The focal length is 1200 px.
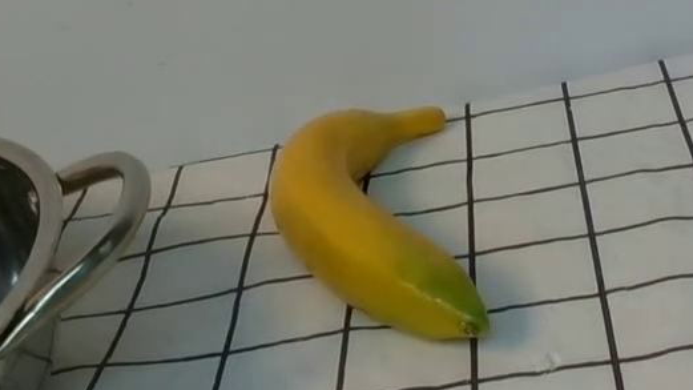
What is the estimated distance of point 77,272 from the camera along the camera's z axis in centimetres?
38.7

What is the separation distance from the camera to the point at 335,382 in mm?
426

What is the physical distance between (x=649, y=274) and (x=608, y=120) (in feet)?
0.40

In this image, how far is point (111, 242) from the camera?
15.58 inches

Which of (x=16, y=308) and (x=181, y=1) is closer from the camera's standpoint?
(x=16, y=308)

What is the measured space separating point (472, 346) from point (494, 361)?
12 millimetres

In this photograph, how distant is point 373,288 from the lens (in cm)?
43.4

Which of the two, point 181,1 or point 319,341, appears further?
point 181,1

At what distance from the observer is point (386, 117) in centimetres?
56.1

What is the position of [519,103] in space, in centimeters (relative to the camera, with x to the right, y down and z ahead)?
(8.3, -4.4, 57.5)

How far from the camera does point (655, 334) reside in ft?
1.33

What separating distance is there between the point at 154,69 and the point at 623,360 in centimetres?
29.2

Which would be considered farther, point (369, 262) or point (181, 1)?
point (181, 1)

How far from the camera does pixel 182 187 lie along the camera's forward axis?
22.92 inches

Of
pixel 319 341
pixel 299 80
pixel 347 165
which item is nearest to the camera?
pixel 319 341

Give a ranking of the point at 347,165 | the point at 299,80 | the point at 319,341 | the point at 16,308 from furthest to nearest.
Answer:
the point at 299,80 → the point at 347,165 → the point at 319,341 → the point at 16,308

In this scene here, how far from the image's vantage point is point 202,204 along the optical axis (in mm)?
564

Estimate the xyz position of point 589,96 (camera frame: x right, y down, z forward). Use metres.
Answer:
(0.115, -0.047, 0.564)

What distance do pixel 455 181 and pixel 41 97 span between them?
215mm

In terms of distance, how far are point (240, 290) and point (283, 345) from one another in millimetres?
48

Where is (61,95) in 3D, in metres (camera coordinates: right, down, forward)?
(-0.139, -0.049, 0.603)

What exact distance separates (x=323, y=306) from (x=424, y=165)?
10.5 cm

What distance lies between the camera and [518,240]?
18.72 inches
